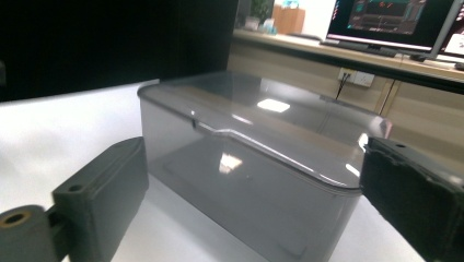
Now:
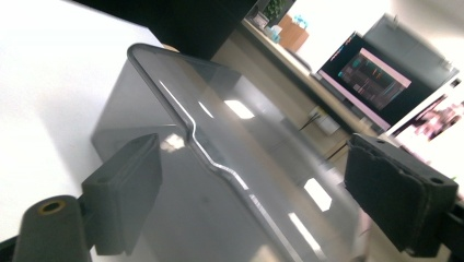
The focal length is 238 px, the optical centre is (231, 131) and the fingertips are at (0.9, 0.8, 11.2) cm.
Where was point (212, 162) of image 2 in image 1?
[215, 131]
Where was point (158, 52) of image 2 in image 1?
[161, 87]
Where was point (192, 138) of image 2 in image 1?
[197, 124]
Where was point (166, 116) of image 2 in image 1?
[182, 122]
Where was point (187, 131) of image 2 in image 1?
[192, 121]
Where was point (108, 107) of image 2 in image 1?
[147, 141]
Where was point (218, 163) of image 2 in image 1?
[220, 129]
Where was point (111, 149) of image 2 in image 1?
[162, 170]
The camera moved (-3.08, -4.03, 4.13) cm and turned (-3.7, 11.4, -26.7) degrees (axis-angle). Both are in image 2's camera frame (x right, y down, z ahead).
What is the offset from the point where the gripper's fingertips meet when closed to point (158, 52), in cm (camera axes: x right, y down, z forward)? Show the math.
Match in image 1: (161, 87)
Lens distortion: small
Without the rotation = (161, 87) rotated by (3.7, -11.4, 26.7) degrees = (140, 27)
Shift in y = 27 - 52 = -25 px
Pixels from centre = 27 - 131 = -104 px
Depth = (focal length * move down - pixels from centre * move ahead) / shift = (238 * (-4.03) - (-104) * 4.13) / (-25) = (-959.14 - (-429.52)) / (-25) = -529.62 / (-25) = 21.2 cm
Right of the camera = (x - centre x) * depth / focal length = (158 - 231) * 21.2 / 238 = -6.5 cm
Down from the camera = (y - centre y) * depth / focal length = (52 - 131) * 21.2 / 238 = -7.0 cm
From the fingertips = (right, down, depth) - fingertips = (-6.5, -7.0, 21.2) - (0.9, 0.8, 11.2) = (-7.4, -7.8, 10.0) cm
Between the fingers? no
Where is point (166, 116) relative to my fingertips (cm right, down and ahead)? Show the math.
Match in image 1: (182, 122)
Lens distortion: small
Without the rotation = (182, 122) rotated by (3.7, -11.4, 26.7) degrees = (145, 72)
Shift in y = 72 - 116 = -44 px
Pixels from centre = 72 - 131 = -59 px
Depth = (focal length * move down - pixels from centre * move ahead) / shift = (238 * (-4.03) - (-59) * 4.13) / (-44) = (-959.14 - (-243.67)) / (-44) = -715.47 / (-44) = 16.3 cm
Right of the camera = (x - centre x) * depth / focal length = (166 - 231) * 16.3 / 238 = -4.5 cm
Down from the camera = (y - centre y) * depth / focal length = (116 - 131) * 16.3 / 238 = -1.0 cm
From the fingertips = (right, down, depth) - fingertips = (-4.5, -1.0, 16.3) - (0.9, 0.8, 11.2) = (-5.4, -1.8, 5.1) cm
Between the fingers? no
